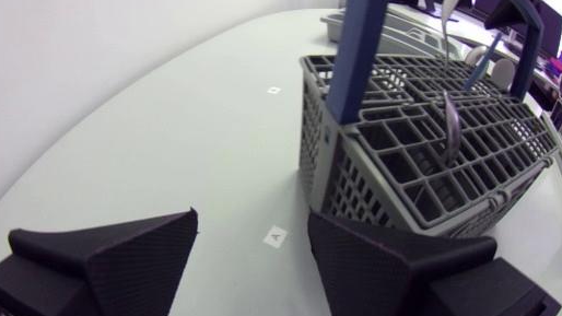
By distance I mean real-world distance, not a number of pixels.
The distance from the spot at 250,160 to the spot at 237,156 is 1.5 cm.
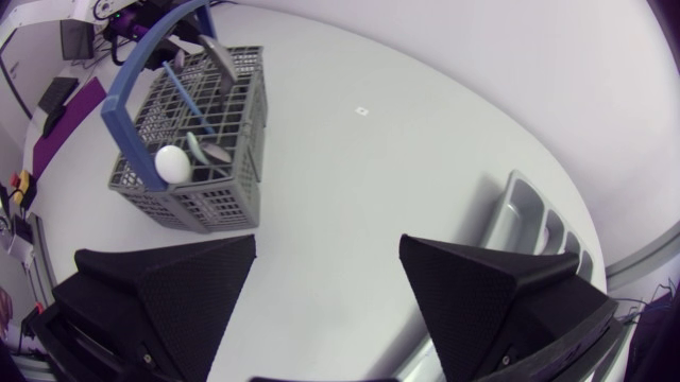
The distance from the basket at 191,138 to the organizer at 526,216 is 45.6 cm.
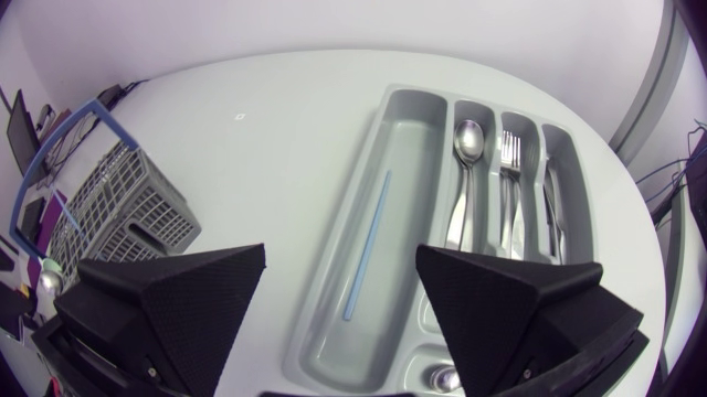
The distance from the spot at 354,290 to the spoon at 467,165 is 20.3 cm.
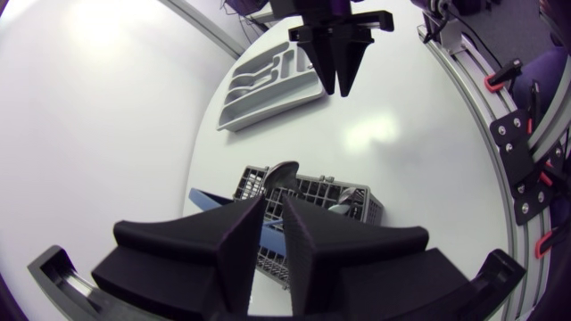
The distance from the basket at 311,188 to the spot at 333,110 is 23.6 cm.
